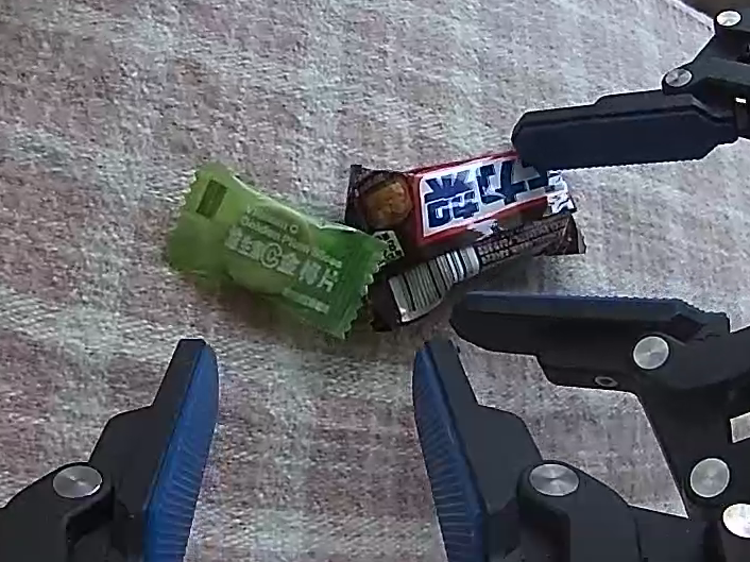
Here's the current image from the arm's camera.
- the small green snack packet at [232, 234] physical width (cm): 2.1
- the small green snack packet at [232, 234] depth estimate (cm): 15.0
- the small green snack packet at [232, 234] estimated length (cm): 4.7
